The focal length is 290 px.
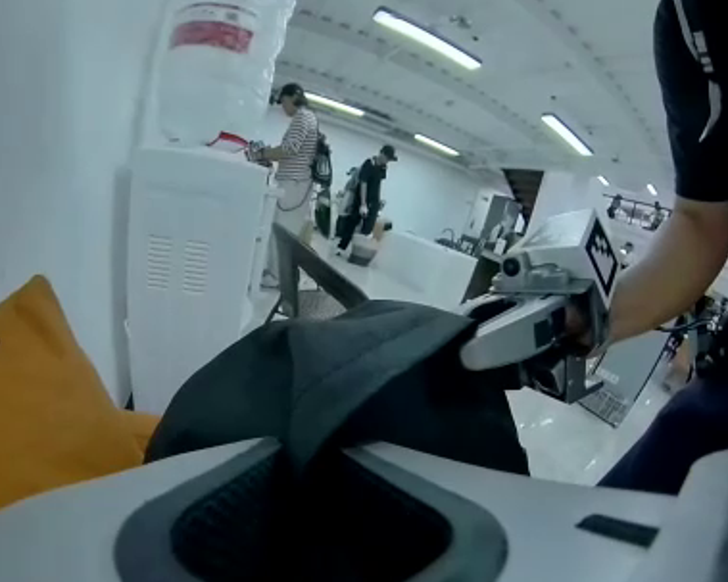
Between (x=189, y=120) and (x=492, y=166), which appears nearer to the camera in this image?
(x=189, y=120)

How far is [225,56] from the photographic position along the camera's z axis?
17.39 inches

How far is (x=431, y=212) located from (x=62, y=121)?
5615 mm

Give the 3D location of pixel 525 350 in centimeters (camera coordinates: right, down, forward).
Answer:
(11.5, 4.0, 19.8)

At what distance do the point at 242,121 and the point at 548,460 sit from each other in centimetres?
247.7

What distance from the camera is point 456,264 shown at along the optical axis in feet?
10.546

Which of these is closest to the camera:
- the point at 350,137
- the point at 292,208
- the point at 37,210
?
the point at 37,210

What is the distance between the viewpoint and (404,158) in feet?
16.374

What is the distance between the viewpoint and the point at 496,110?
3.666 m

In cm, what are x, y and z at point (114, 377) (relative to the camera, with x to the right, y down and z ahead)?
(-60.4, 21.4, 53.1)

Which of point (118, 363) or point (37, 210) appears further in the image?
point (118, 363)

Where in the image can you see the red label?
(210,31)

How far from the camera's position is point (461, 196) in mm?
5571

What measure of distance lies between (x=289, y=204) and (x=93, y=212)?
67.63 inches

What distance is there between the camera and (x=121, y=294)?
0.549 meters

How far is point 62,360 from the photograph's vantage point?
0.382 feet

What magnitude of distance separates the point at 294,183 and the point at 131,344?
166.4 cm

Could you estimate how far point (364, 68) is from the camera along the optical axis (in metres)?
3.416

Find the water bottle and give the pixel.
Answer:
[235, 85]
